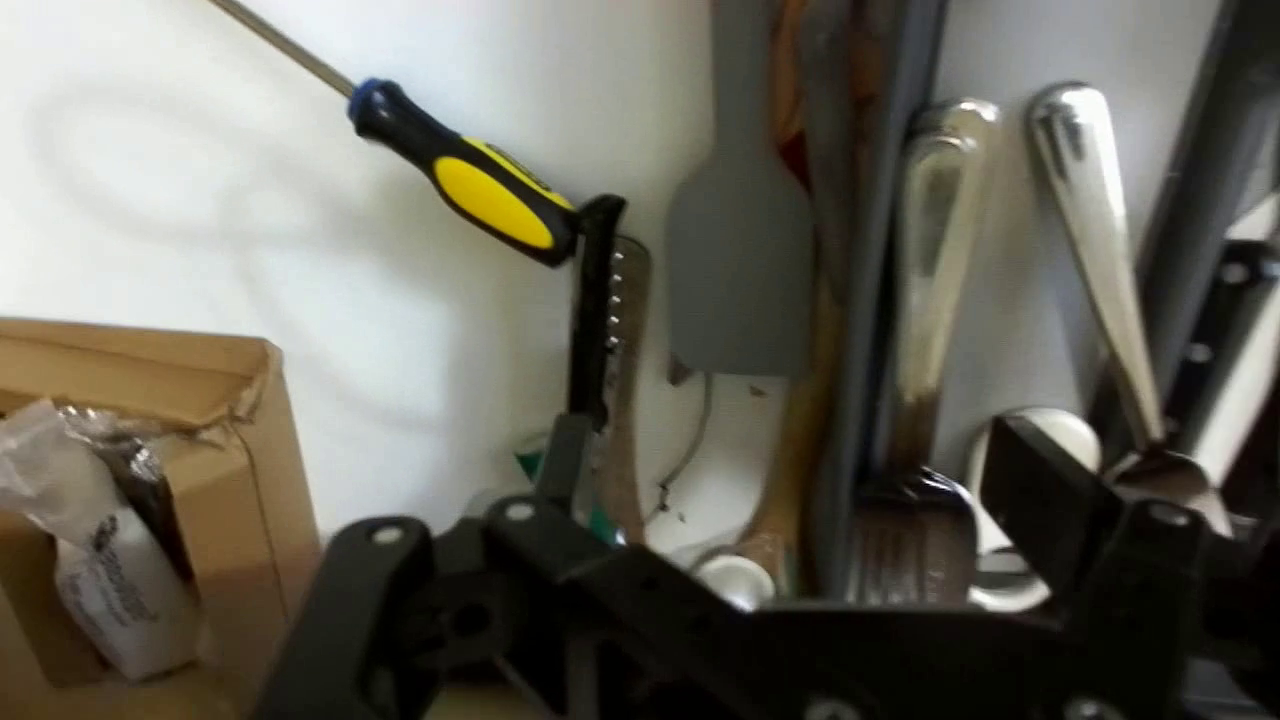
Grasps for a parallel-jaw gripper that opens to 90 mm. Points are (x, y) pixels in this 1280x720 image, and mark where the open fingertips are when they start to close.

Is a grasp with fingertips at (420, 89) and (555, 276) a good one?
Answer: No

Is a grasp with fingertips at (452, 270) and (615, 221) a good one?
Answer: No

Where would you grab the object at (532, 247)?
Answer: [[503, 294], [577, 123]]

